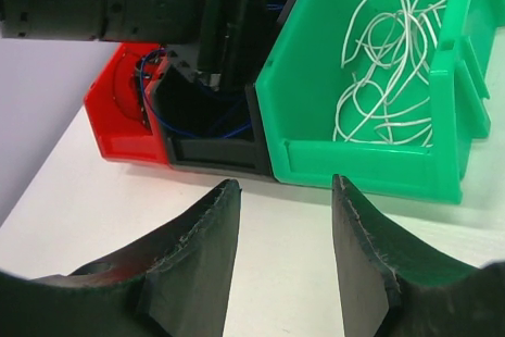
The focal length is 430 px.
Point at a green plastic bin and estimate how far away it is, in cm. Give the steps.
Location: (303, 80)
Edges: (287, 23), (491, 47)
Span in the image = √((491 − 287)² + (47 − 23)²) = 205 px
Real span ≈ 12.9 cm
Distance from the camera = focal length × real span / span in the image = 430 × 12.9 / 205 = 27.1 cm
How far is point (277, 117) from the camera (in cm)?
26.7
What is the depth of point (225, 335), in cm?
26.9
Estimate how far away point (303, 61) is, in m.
0.285
